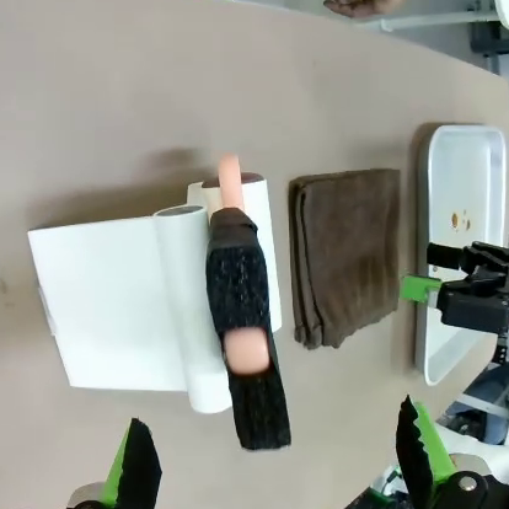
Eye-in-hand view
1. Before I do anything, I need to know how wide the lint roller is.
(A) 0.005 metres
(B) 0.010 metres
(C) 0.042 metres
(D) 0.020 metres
D
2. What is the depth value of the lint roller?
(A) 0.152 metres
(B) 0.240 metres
A
